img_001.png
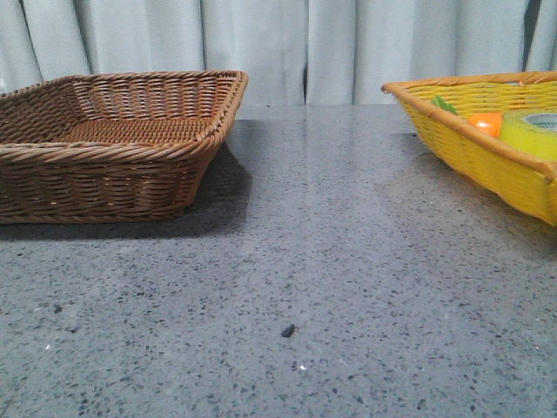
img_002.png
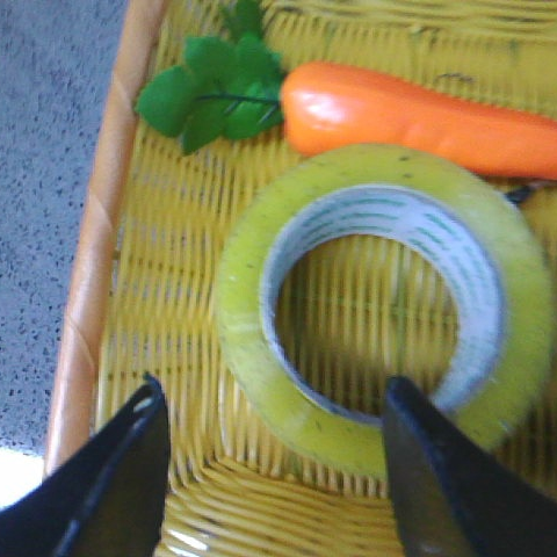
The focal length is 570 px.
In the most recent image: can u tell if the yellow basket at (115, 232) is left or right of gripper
left
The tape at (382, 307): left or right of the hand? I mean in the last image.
right
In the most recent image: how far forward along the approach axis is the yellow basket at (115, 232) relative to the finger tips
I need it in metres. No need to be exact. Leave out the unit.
0.09
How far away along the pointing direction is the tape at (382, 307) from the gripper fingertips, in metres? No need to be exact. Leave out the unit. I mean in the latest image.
0.12
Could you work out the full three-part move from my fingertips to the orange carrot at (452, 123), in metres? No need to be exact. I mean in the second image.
right: 0.07; up: 0.04; forward: 0.14
